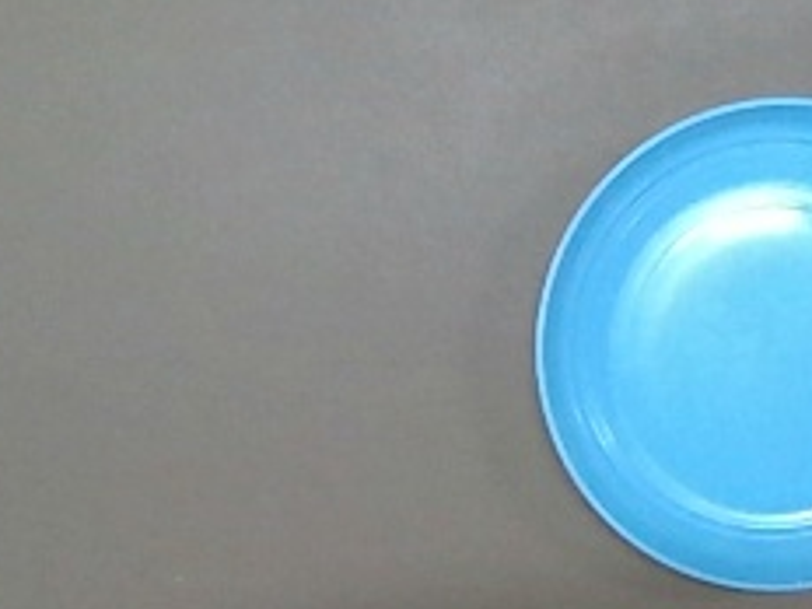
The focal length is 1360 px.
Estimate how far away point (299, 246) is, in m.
0.561
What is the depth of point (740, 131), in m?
0.540
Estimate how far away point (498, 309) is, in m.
0.566
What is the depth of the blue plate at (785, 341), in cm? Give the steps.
True span ≈ 19.8 cm
Opposite edges: (780, 99), (780, 589)
Span in the image = 589 - 99 = 490 px
Distance from the camera = focal length · true span / span in the image = 1360 · 19.8 / 490 = 55.0 cm
